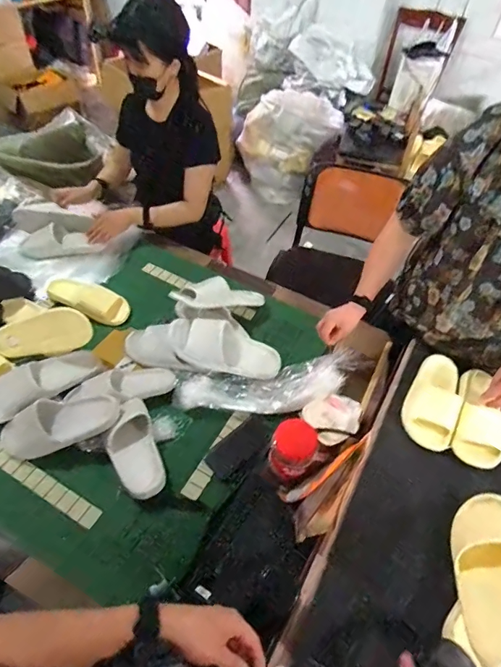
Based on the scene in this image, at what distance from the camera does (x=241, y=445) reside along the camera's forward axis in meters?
0.922

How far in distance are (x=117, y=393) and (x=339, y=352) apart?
569 mm

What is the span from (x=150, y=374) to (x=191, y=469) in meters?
0.256

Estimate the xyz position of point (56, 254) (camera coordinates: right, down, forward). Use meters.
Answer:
(-0.587, -0.240, 1.239)

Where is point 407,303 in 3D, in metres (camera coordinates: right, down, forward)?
(0.401, -0.077, 1.048)

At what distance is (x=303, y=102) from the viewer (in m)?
2.409

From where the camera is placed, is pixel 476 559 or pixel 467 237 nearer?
pixel 476 559

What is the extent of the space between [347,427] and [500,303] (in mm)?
417

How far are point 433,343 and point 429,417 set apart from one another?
0.712 ft

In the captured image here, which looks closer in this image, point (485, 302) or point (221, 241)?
point (485, 302)

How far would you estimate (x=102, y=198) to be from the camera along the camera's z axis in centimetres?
140.3

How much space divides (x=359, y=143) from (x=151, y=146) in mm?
1566

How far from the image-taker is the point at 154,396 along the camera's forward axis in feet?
3.201

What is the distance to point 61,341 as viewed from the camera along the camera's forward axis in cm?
101.2

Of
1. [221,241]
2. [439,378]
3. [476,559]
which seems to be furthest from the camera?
[221,241]

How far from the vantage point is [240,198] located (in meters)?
2.607

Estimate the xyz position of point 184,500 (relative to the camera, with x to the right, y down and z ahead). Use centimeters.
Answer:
(-13.7, 34.8, 85.4)

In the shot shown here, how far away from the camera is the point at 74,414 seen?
877 millimetres

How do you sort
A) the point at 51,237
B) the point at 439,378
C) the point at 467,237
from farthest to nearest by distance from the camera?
the point at 51,237, the point at 439,378, the point at 467,237

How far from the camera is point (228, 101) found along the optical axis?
2.453 metres

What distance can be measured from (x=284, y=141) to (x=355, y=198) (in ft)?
2.125

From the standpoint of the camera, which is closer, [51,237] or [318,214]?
[51,237]

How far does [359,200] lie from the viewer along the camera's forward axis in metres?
2.131
